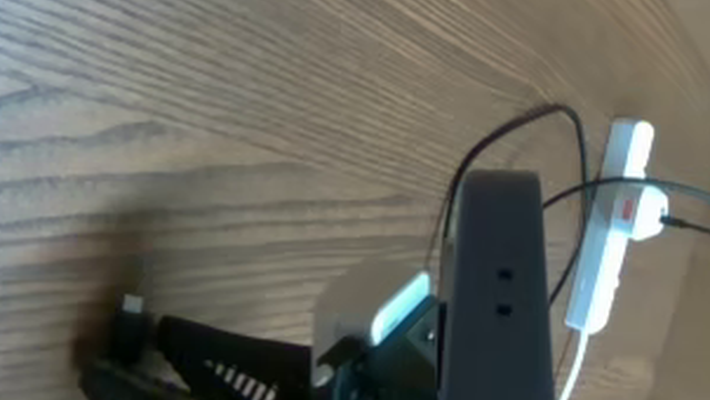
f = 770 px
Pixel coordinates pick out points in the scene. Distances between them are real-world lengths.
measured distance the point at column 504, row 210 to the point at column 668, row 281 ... 97.7 cm
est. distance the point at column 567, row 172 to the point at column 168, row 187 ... 40.4 cm
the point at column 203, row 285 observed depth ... 35.2 cm
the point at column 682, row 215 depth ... 96.9 cm
